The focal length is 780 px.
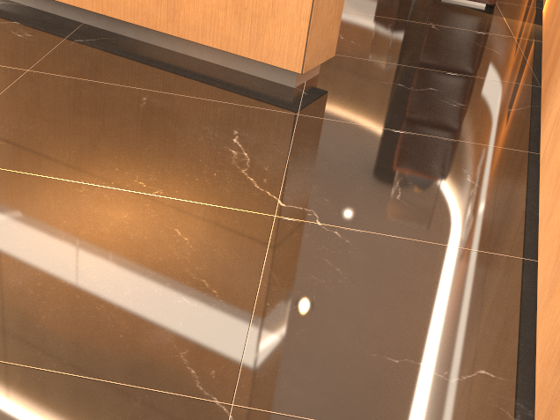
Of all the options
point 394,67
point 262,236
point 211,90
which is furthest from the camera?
point 394,67

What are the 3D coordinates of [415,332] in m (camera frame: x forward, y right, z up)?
(2.37, 0.41, -0.37)

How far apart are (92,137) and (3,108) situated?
18.3 inches

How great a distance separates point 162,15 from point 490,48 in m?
2.20

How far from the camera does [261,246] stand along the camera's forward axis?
267cm

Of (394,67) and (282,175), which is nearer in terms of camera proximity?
(282,175)

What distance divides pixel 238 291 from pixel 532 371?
90cm

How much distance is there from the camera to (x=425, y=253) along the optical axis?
110 inches

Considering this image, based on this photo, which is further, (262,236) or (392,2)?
(392,2)

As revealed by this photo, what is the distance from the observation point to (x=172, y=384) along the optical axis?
2028 millimetres

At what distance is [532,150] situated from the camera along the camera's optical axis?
12.3ft

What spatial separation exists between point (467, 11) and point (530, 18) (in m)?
0.49

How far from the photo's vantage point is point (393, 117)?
12.7ft

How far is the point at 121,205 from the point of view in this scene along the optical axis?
278 cm

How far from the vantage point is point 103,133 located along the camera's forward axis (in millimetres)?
3276

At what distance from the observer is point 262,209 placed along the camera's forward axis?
290cm

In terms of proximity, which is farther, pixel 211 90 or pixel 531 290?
pixel 211 90

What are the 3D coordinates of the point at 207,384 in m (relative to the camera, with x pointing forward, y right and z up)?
(2.05, -0.19, -0.46)

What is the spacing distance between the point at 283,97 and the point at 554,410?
96.2 inches

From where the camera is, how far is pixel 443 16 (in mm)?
5699

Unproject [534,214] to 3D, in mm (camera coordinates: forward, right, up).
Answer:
(3160, 1013, -18)

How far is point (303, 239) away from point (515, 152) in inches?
56.3

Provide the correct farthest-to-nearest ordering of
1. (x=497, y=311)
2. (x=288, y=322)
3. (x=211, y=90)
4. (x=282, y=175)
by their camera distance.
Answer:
(x=211, y=90) > (x=282, y=175) > (x=497, y=311) > (x=288, y=322)
